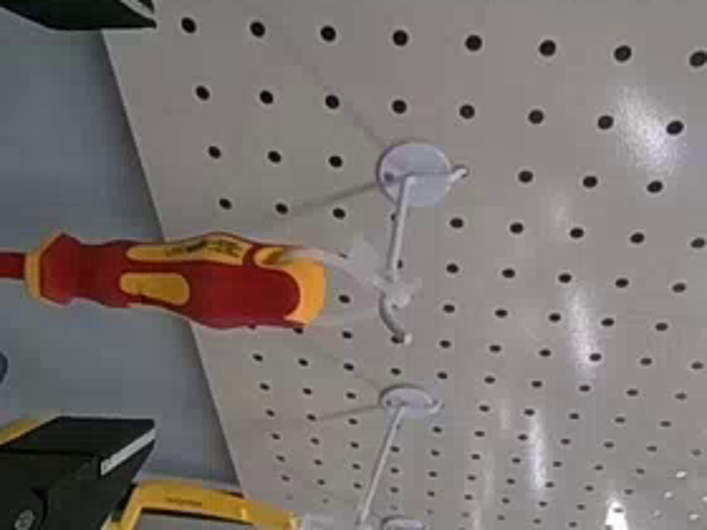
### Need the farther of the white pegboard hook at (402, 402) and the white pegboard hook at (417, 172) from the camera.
white pegboard hook at (402, 402)

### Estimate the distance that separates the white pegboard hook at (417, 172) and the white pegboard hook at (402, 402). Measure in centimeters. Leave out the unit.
17.1

